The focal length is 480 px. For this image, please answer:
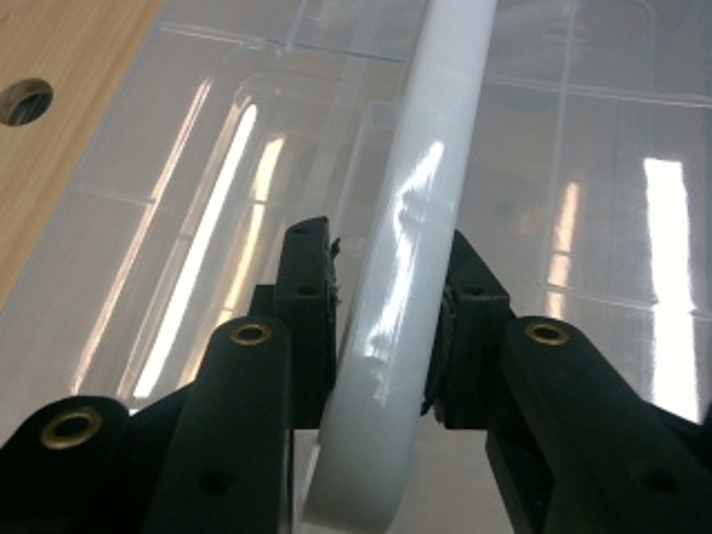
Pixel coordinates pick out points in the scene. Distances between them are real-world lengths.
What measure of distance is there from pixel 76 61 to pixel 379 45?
25.3cm

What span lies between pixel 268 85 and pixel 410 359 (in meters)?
0.338

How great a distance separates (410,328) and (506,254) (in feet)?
0.798

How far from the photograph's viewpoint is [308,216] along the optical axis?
12.89 inches

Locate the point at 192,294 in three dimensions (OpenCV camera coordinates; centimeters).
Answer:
(-10.7, 1.8, 31.0)

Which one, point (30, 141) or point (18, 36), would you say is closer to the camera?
point (30, 141)

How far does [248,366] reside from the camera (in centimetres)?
6.9

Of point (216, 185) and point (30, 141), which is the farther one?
point (30, 141)

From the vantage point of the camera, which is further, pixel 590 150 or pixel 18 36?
pixel 18 36

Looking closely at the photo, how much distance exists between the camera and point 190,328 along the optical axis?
30.1 centimetres

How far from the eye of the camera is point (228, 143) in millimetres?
354

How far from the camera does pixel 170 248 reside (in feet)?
1.062

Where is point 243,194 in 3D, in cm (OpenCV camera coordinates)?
(-7.9, -5.1, 33.7)

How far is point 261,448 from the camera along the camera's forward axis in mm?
55

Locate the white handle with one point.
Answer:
(408, 201)

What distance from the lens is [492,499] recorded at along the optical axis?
0.852 feet

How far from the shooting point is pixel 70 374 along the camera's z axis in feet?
0.961

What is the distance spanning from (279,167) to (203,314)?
11.7cm
